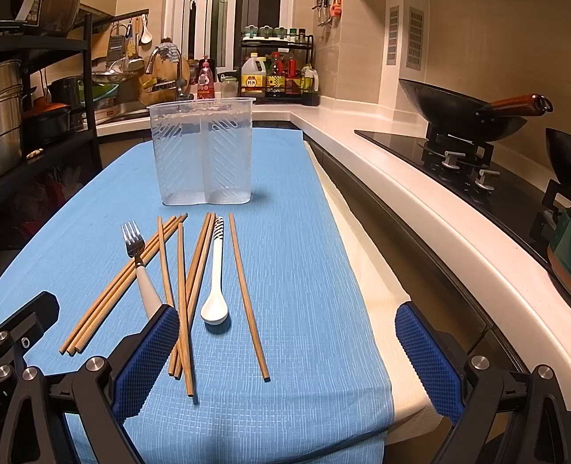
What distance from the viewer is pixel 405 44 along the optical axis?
851 millimetres

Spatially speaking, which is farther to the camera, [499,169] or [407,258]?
[499,169]

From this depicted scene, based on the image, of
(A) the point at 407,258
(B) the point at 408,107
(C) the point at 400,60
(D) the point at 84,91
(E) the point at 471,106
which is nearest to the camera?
(A) the point at 407,258

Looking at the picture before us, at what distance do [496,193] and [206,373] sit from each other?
1.541ft

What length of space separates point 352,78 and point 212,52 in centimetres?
88.5

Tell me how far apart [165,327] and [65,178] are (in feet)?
3.771

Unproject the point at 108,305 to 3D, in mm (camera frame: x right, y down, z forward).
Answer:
(-165, 69, 207)

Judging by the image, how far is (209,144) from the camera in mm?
352

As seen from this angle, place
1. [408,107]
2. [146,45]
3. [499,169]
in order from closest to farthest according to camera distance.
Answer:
[499,169]
[408,107]
[146,45]

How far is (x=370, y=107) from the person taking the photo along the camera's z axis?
3.651 ft

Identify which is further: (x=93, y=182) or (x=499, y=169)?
(x=499, y=169)

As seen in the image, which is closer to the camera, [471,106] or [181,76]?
[471,106]

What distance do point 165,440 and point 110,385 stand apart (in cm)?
10.7

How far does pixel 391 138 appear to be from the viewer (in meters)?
0.629

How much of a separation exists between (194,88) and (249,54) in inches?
14.15

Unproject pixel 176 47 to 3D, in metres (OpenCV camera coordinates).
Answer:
(-0.542, -0.913, 1.035)

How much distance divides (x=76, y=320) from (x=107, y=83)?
1.399 m

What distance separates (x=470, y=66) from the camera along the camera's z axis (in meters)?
0.664

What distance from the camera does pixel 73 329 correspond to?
0.179 metres

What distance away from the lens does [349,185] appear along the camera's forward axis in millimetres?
542

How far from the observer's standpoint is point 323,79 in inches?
46.84

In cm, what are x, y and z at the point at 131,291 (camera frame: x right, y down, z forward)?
(-15.2, 5.9, 23.2)

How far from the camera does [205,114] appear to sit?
32.8 cm
